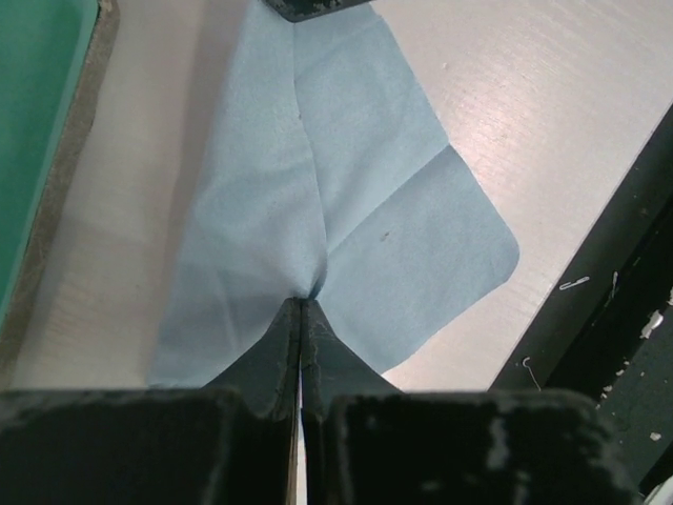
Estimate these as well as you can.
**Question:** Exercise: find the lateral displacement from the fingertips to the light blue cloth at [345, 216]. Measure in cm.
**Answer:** right by 1.5 centimeters

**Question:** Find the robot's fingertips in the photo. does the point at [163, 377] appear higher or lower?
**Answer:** lower

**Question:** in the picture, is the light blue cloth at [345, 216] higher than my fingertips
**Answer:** yes

